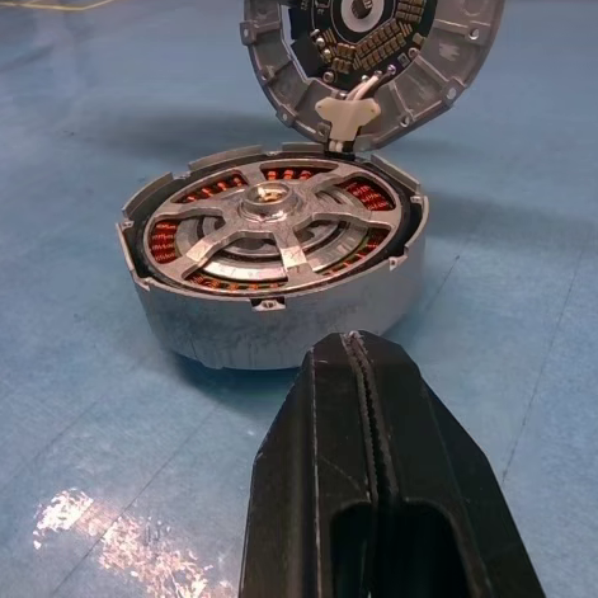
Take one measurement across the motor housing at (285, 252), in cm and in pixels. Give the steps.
True size ≈ 9.2 cm
Opposite edges: (136, 292), (428, 214)
Size in pixels = √((428 − 136)² + (292 − 214)²) = 302 px
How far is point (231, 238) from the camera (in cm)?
16.0
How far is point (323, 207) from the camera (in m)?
0.166
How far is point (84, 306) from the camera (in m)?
0.189
